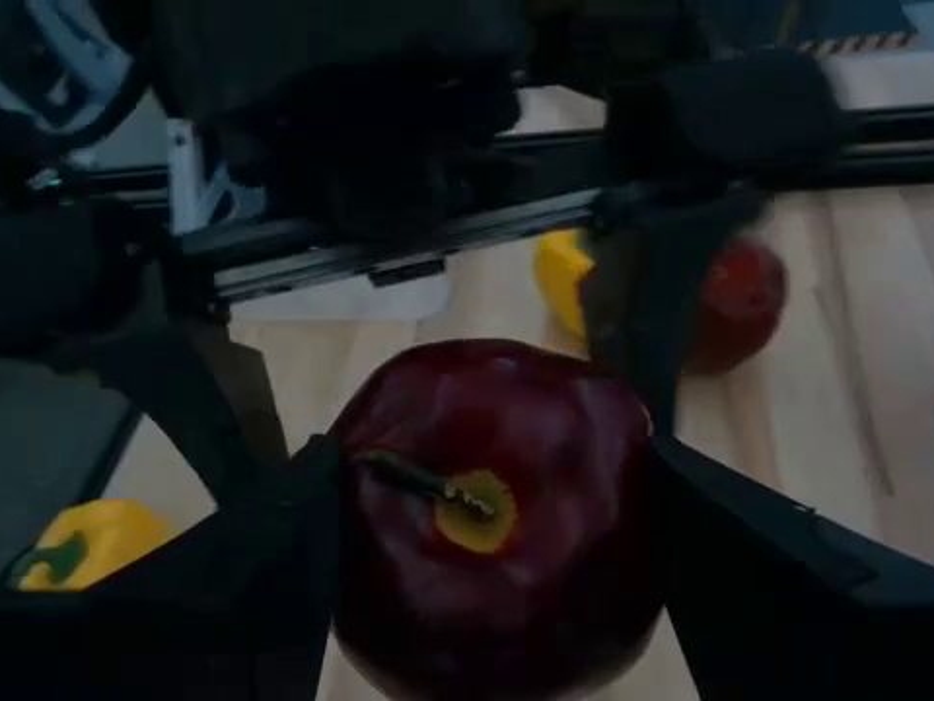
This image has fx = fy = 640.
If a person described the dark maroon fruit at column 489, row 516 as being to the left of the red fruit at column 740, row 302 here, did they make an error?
no

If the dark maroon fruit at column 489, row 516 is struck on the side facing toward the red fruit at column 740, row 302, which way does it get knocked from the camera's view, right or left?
left

